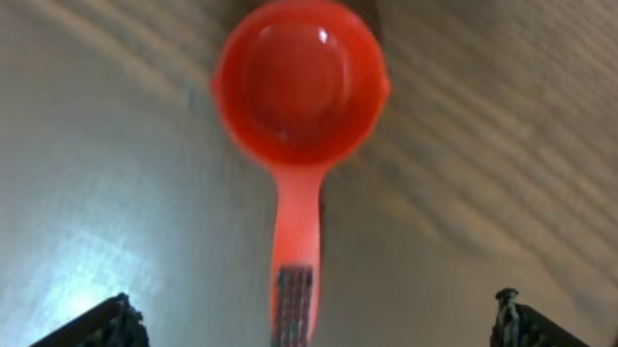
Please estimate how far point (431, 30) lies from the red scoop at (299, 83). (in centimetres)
~6.8 cm

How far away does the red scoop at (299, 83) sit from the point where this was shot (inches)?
~8.1 in

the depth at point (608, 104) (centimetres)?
~24.2 cm

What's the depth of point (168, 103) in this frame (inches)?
~8.1 in

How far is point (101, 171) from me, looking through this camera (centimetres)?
~20.5 cm

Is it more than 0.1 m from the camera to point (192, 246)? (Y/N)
Y

